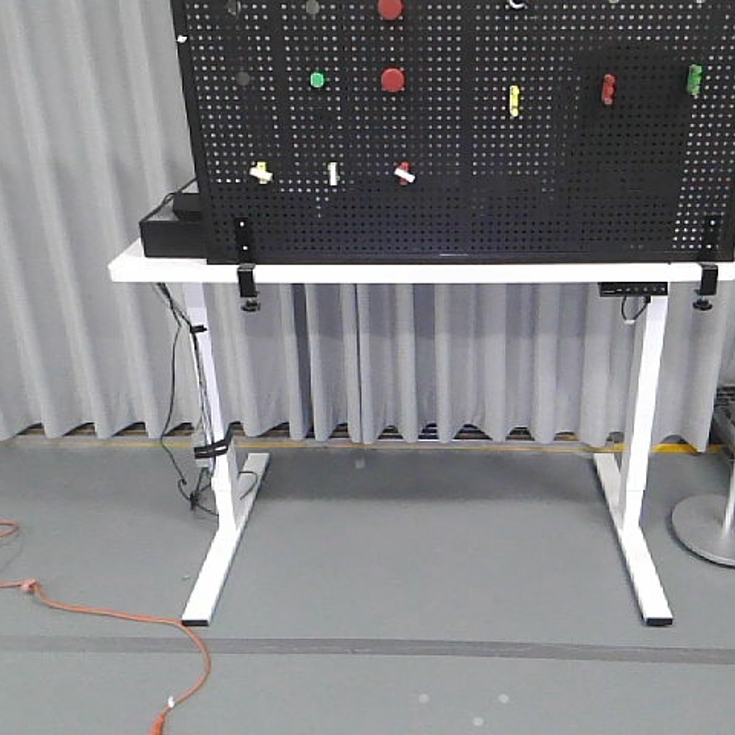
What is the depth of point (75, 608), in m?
1.792
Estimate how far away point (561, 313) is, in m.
2.183
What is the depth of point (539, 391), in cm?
226.6
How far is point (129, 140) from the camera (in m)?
2.086
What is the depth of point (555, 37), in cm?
124.6
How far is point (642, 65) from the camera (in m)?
1.259
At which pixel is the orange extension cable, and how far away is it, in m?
(32, 585), 1.873 m
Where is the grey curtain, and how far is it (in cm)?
(66, 111), 205.3 cm
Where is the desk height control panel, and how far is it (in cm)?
(619, 287), 139.8 cm
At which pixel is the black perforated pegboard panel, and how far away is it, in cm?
(348, 132), 132.0 cm
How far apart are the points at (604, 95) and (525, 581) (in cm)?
115.0
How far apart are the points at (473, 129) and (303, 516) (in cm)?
124.7
